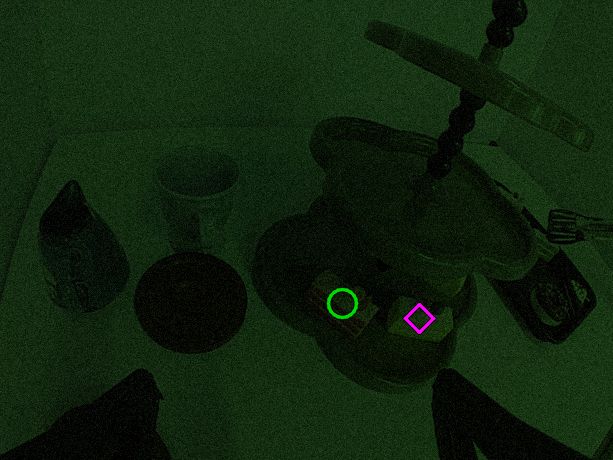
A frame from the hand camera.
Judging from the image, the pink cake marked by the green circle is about 6.6 cm long.
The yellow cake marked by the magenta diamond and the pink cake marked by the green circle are 8.2 cm apart.
